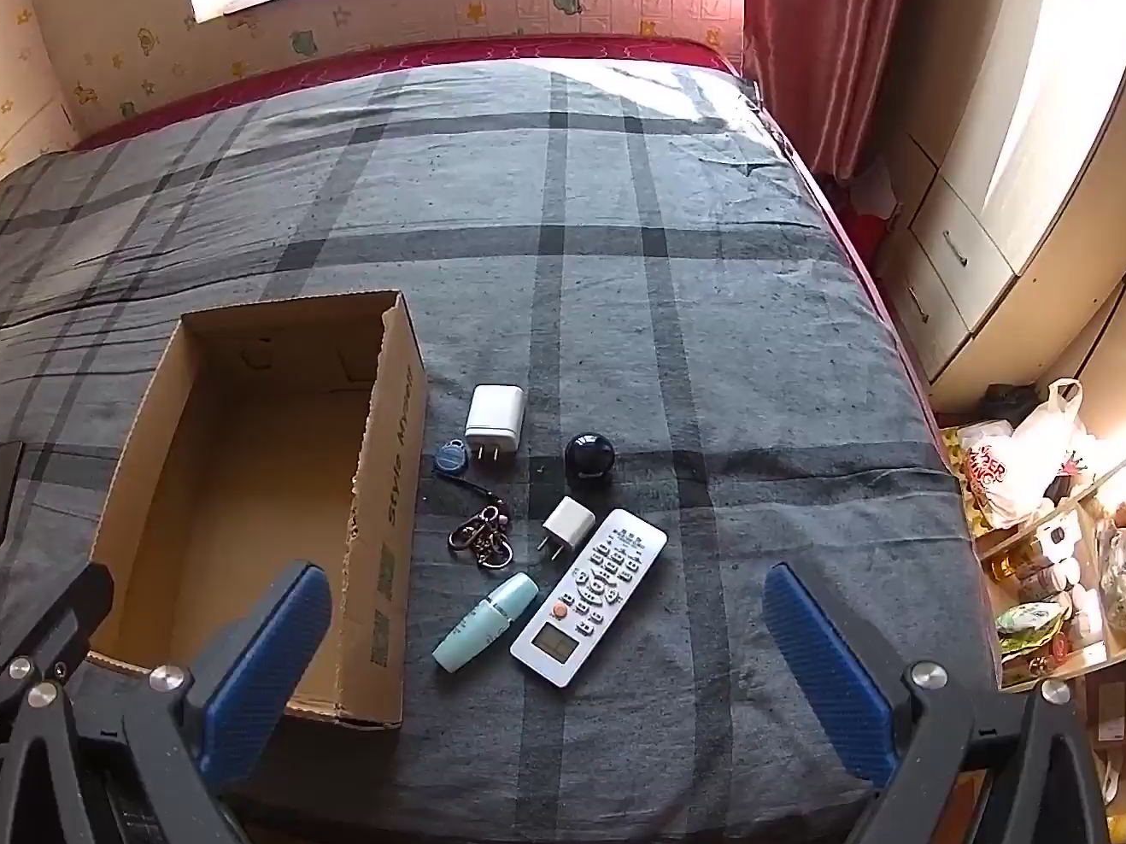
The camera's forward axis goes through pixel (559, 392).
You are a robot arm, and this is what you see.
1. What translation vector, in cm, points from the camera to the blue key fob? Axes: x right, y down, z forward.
(-8.3, 3.7, 42.0)
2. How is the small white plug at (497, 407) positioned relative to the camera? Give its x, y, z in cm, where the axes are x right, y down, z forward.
(-4.4, -0.4, 42.7)
